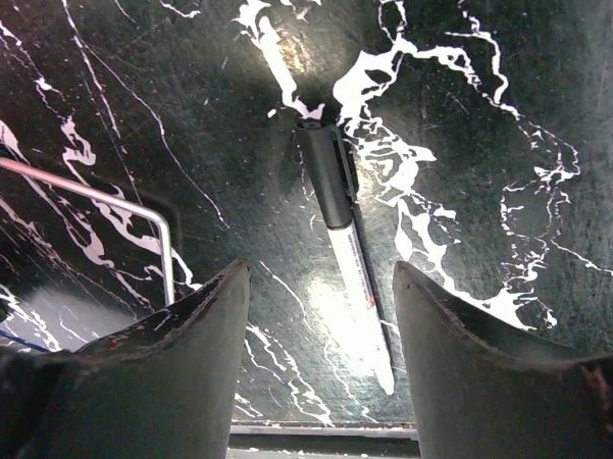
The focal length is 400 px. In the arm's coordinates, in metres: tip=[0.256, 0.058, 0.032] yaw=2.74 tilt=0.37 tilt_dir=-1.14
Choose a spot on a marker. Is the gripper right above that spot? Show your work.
Marker: pixel (314, 138)
Going straight down, the gripper lands at: (334, 246)
Offset right in the picture ≈ -0.006 m
Offset up in the picture ≈ 0.047 m
Picture right, in the arm's axes = (cos(yaw), sin(yaw)) = (cos(2.74), sin(2.74)) = (-0.920, 0.391)
Picture up, in the arm's axes = (-sin(yaw), cos(yaw)) = (-0.391, -0.920)
Move = offset right × picture right + offset up × picture up = -0.006 × (-0.920, 0.391) + 0.047 × (-0.391, -0.920) = (-0.013, -0.046) m
Target = tip + move = (0.256, 0.058) + (-0.013, -0.046) = (0.243, 0.012) m
Distance to move = √((-0.013)² + (-0.046)²) = 0.048 m
Lined up (within 0.02 m)? 0.048 ≥ 0.02, so no
